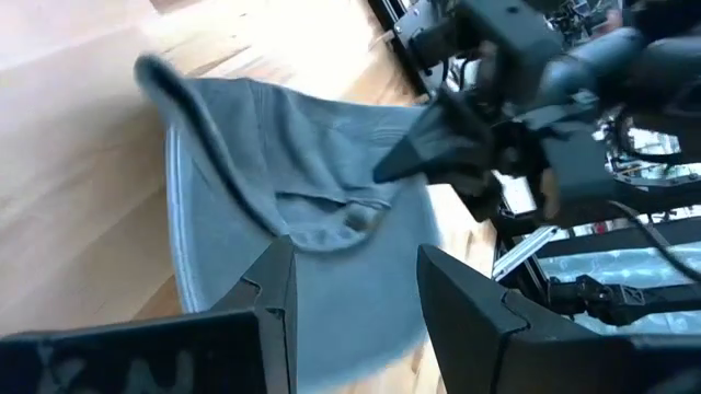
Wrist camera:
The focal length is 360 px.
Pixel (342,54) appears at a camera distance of 45.4 centimeters.
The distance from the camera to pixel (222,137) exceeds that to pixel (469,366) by 18.4 centimeters.
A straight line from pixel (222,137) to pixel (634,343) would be 26.3 centimeters long.
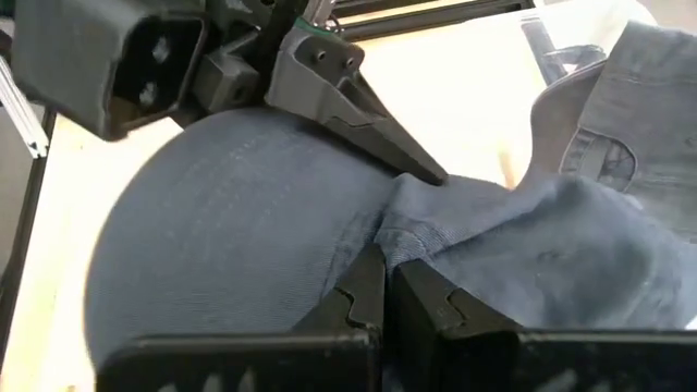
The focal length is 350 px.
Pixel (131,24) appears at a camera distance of 10.0 centimeters.
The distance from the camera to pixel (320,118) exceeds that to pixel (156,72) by 2.6 centimeters.
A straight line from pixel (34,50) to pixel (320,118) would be 9.1 centimeters long.
